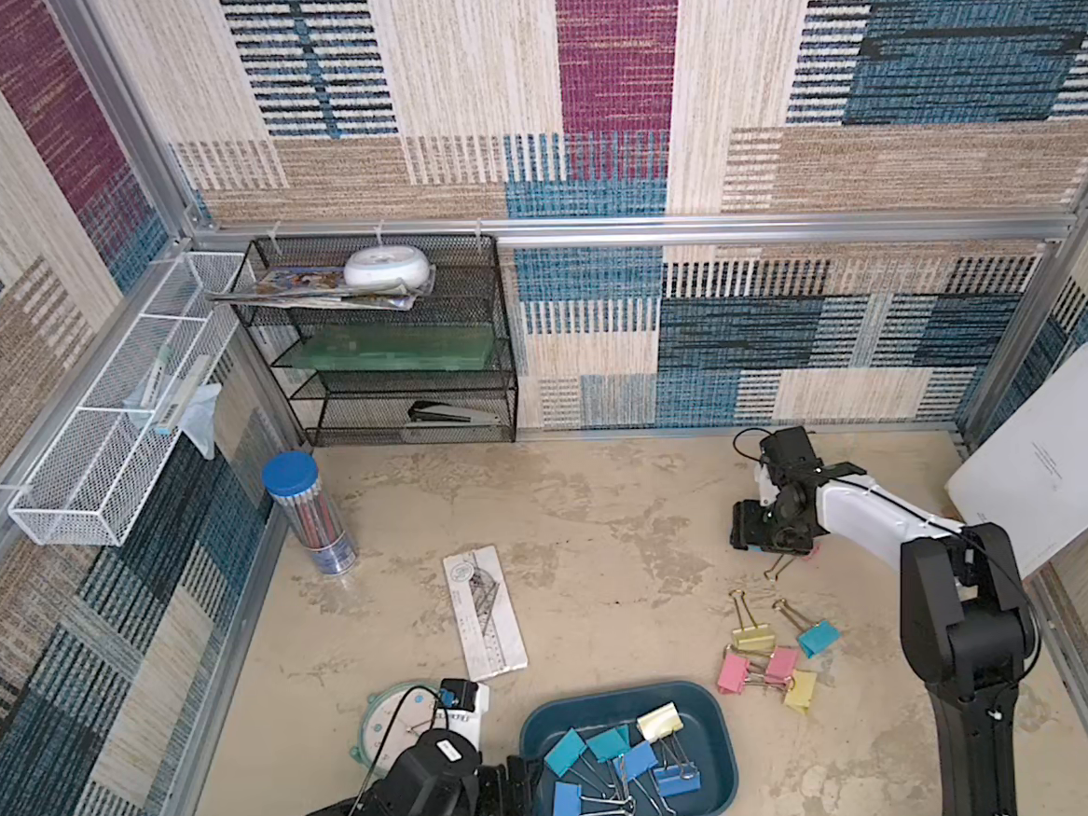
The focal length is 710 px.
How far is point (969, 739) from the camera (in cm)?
62.2
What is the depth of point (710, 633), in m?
0.99
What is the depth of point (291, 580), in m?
1.05
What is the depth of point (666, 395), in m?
1.22
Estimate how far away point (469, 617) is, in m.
1.00
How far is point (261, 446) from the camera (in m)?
1.17
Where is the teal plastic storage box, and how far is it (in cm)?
(609, 761), 85.6 cm
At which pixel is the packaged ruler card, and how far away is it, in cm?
(493, 644), 97.2 cm
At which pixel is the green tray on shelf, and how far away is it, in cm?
(449, 345), 107.9 cm
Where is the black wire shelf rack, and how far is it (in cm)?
(371, 338), 102.4 cm
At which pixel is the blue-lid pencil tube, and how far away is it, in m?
(294, 479), 0.915 m
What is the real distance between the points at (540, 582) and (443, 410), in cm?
31.2
